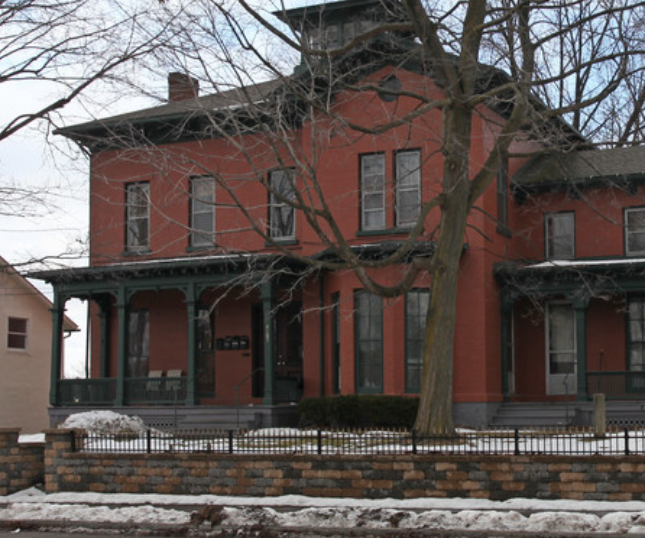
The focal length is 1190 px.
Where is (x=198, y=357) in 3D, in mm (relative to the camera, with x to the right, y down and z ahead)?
(-3413, 2453, 33336)

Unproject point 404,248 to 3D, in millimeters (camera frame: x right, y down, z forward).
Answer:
(1557, -402, 22610)

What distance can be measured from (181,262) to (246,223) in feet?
7.58

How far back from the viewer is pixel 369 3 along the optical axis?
101ft

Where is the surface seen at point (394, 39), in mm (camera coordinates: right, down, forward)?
(1720, -5510, 28371)

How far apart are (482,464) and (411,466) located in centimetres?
109

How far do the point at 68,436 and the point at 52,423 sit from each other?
509 inches

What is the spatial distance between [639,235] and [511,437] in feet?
46.2

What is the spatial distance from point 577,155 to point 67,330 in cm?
2502

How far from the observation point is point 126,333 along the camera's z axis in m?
32.8

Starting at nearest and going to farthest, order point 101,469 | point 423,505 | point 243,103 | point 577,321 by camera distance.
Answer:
point 423,505 → point 101,469 → point 243,103 → point 577,321

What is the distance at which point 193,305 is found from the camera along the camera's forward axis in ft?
103

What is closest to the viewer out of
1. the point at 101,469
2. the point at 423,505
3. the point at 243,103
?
the point at 423,505

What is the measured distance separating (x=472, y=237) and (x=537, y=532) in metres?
15.2

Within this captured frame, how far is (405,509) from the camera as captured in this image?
16.5m

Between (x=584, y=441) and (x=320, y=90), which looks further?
(x=320, y=90)

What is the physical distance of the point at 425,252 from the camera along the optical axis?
93.8 ft

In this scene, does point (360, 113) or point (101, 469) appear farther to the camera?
point (360, 113)

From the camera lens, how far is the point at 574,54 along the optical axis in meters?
42.0

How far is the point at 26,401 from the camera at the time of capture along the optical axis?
1777 inches

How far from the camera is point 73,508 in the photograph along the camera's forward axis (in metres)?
18.7

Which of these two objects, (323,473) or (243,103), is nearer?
(323,473)

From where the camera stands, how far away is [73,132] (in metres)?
34.3
